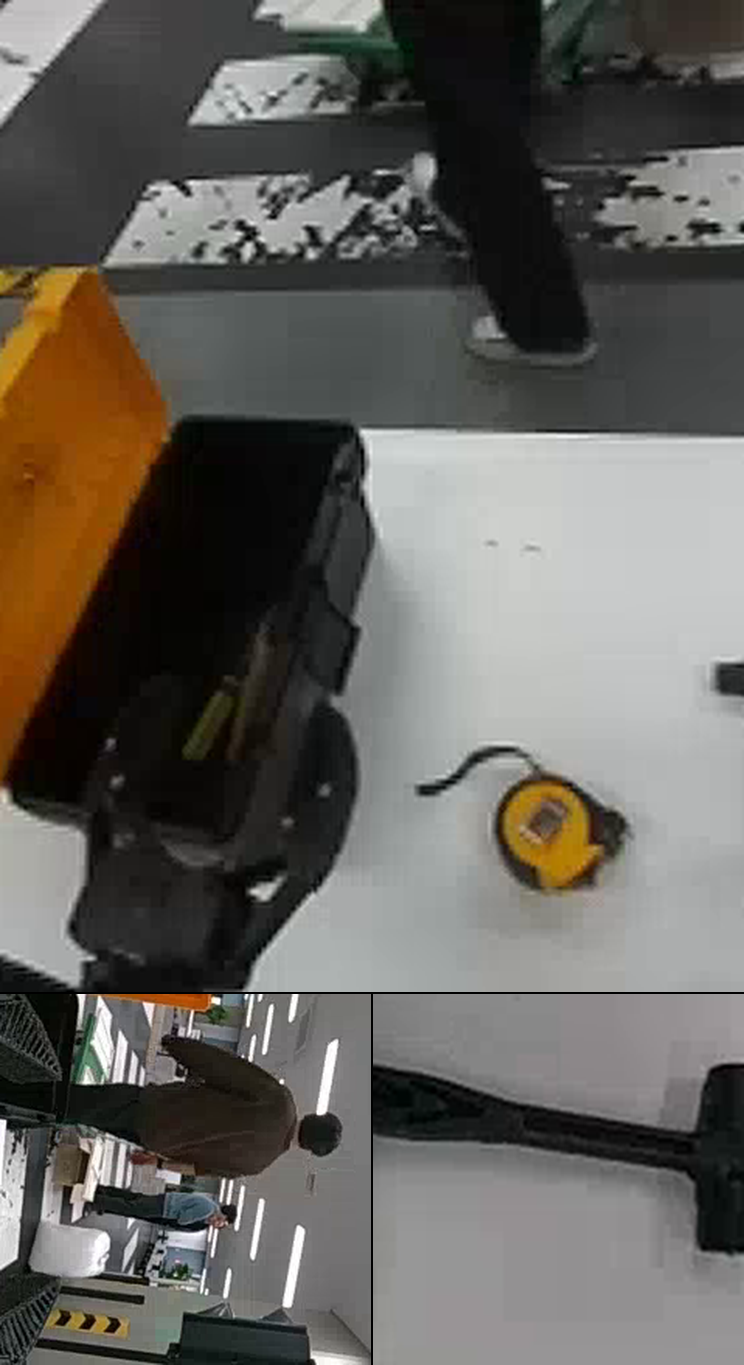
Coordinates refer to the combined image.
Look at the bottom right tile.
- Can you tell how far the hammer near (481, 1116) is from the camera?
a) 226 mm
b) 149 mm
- a
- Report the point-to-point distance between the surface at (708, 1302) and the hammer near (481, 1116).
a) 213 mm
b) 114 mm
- b
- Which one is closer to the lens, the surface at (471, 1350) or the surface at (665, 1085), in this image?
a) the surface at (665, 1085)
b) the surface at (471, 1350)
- b
